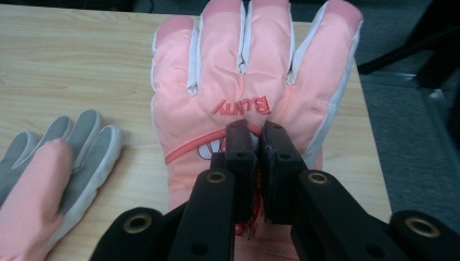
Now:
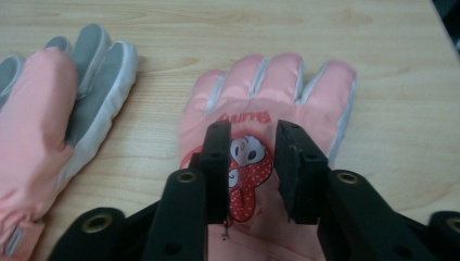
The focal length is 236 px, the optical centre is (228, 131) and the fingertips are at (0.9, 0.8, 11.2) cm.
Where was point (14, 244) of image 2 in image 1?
out of view
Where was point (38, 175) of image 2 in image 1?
[34, 244]
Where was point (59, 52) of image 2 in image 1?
[61, 143]
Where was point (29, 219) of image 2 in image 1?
out of view
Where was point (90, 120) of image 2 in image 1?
[79, 192]
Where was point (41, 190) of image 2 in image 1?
[35, 254]
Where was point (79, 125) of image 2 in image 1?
[71, 196]
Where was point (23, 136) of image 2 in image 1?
[27, 213]
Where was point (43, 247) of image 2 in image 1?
out of view
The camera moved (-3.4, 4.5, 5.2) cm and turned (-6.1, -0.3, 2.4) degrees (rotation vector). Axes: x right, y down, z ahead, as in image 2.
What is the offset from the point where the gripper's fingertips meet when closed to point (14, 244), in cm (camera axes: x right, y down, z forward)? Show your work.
Match in image 1: out of view, so can't triangulate
Depth by eye ≈ 12.4 cm
Right of the camera = (x − centre x) × depth ÷ focal length = (14 − 228) × 12.4 ÷ 236 = -11.2 cm
Down from the camera = (y − centre y) × depth ÷ focal length = (244 − 131) × 12.4 ÷ 236 = 5.9 cm
From the fingertips = (right, down, depth) − fingertips = (-11.2, 5.9, 12.4) − (0.9, 0.8, 11.2) = (-12.1, 5.1, 1.2) cm
Between the fingers? no
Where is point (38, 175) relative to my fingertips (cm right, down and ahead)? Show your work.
Match in image 1: (34, 244)
Lens distortion: small
Corrected for the turn = (34, 244) rotated by (6.1, 0.3, -2.4) degrees = (49, 222)
Parallax in y = 222 − 175 = 47 px
Pixels from centre = 222 − 131 = 91 px
Depth = (focal length × move down − pixels from centre × move ahead) ÷ parallax = (236 × 4.5 − 91 × 5.2) ÷ 47 = (1062 − 473.2) ÷ 47 = 588.8 ÷ 47 = 12.5 cm
Right of the camera ≈ -10.2 cm
Down from the camera ≈ 2.4 cm
From the fingertips = (right, down, depth) − fingertips = (-10.2, 2.4, 12.5) − (0.9, 0.8, 11.2) = (-11.1, 1.6, 1.3) cm
Between the fingers? no
